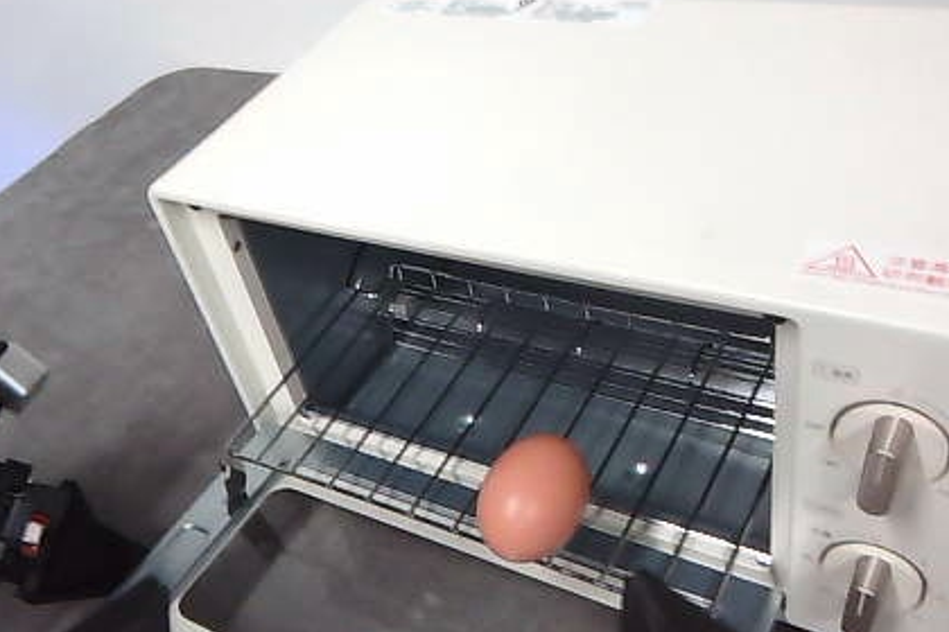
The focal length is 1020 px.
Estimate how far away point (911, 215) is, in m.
0.342
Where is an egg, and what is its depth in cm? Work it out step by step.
Pixel: (538, 484)
Opposite edges: (504, 557), (564, 438)
Apparent size = √((564 − 504)² + (557 − 438)²) = 133 px
Real size ≈ 5.9 cm
Depth = focal length × real size ÷ apparent size = 1020 × 5.9 ÷ 133 = 45.2 cm
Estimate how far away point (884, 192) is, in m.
0.354
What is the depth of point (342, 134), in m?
0.468
